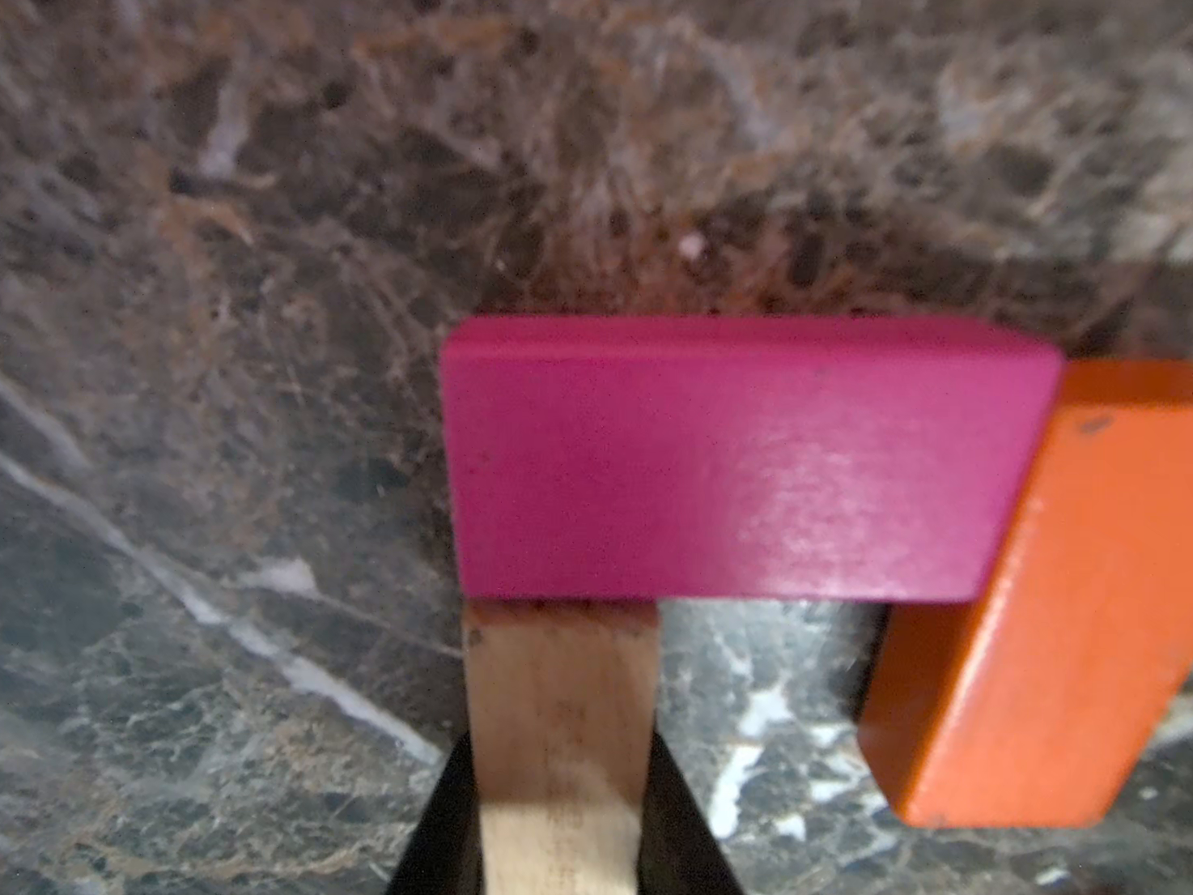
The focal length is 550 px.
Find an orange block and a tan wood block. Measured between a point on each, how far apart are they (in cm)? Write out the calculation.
Orange block: pixel (1085, 594), depth ≈ 6.2 cm
Tan wood block: pixel (559, 781), depth ≈ 7.6 cm
Gap across the image ≈ 6.6 cm
Depth gap = 7.6 - 6.2 = 1.4 cm
Total distance = sqrt(gap across the image^2 + depth gap^2) = sqrt(6.6^2 + 1.4^2) = 6.7 cm
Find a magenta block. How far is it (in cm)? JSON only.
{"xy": [737, 461], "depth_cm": 5.7}
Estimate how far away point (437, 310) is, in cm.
6.7
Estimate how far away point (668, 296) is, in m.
0.07
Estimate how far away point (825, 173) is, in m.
0.06
